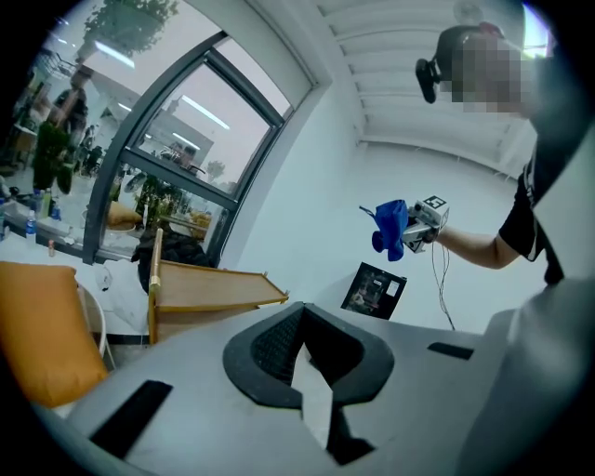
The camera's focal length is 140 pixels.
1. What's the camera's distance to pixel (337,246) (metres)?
1.569 metres
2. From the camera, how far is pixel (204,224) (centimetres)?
97.9 centimetres
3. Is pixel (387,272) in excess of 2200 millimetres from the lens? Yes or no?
no
